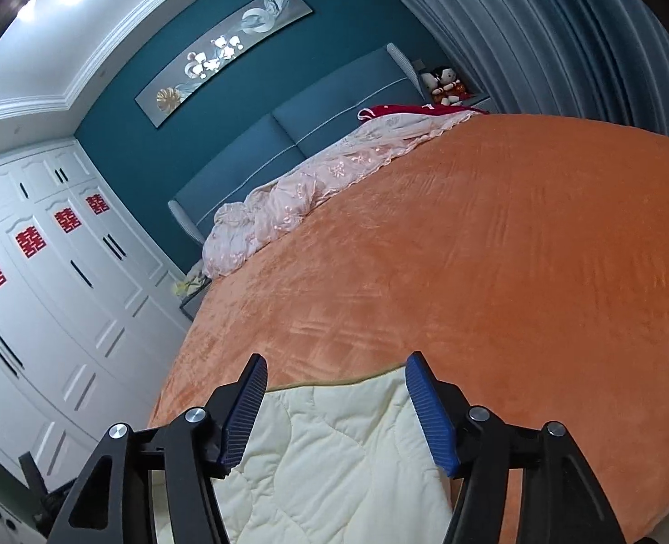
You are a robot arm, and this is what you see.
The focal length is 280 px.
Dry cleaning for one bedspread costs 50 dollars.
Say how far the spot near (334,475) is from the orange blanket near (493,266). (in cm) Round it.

Approximately 36 cm.

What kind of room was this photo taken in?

A bedroom

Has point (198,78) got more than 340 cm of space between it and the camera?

no

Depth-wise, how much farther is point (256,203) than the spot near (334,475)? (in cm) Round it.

Looks like 125 cm.

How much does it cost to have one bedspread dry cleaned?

It costs 50 dollars.

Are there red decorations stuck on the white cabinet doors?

Yes, there are.

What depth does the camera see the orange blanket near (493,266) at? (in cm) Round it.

Close to 39 cm.

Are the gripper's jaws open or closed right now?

The gripper is open, with a wide gap between its two fingers.

